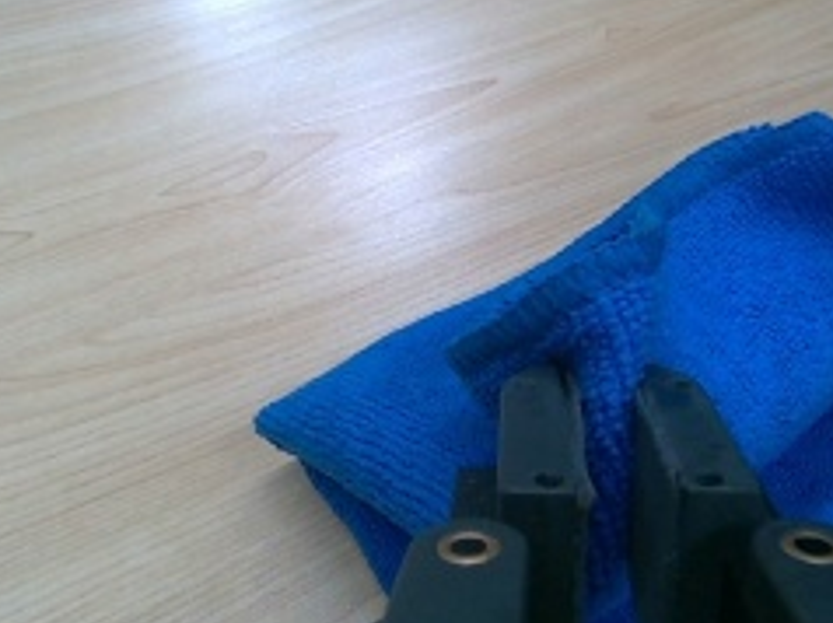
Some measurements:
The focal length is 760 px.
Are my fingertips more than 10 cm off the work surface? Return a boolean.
False

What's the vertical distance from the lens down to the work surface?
15.2 cm

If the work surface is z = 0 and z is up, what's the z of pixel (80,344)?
0.0 cm

